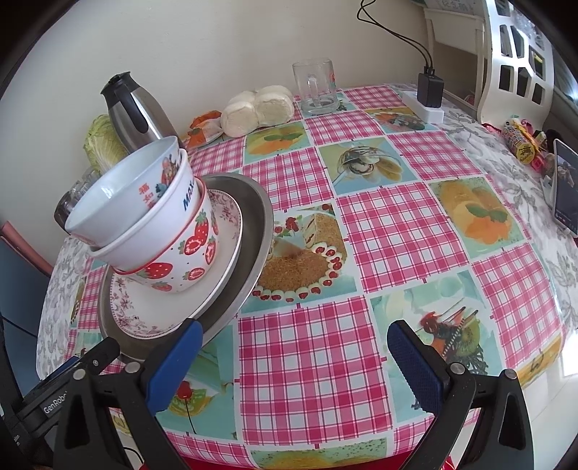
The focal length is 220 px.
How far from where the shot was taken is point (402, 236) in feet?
0.683

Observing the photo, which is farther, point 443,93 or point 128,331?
point 443,93

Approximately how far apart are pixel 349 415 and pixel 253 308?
13.1cm

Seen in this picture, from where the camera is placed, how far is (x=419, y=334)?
0.511ft

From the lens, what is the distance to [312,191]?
26.9 centimetres

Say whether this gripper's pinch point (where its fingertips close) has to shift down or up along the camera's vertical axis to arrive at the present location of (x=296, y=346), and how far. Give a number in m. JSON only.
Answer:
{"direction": "down", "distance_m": 0.041}

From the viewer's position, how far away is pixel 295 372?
6.50 inches

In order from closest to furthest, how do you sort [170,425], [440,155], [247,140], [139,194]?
[139,194] → [170,425] → [440,155] → [247,140]

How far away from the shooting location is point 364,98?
0.400 meters

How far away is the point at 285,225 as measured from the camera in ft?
0.817

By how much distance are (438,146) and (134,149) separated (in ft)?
1.958

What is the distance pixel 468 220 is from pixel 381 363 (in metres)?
0.190

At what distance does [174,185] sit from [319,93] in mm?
357

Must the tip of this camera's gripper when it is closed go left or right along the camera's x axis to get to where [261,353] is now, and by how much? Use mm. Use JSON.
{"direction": "left", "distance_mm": 29}

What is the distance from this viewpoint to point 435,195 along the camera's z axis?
223 mm

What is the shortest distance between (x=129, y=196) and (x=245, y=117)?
1.133ft

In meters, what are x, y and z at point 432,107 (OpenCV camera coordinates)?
(0.269, -0.283, 0.292)

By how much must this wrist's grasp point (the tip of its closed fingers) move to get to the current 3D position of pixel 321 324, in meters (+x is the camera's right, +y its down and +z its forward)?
(0.023, 0.023, 0.054)

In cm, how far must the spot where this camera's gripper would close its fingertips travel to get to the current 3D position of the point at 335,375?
7.3

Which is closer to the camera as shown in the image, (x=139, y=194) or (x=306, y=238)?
(x=139, y=194)

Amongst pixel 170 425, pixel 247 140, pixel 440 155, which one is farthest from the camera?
pixel 247 140

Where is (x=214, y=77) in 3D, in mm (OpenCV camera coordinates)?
(-209, -469, 421)

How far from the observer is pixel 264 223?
17.6 centimetres

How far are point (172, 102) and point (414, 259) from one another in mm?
675

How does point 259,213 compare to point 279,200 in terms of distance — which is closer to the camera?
point 259,213

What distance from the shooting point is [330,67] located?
306mm

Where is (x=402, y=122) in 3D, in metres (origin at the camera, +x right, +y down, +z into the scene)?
(0.199, -0.240, 0.314)
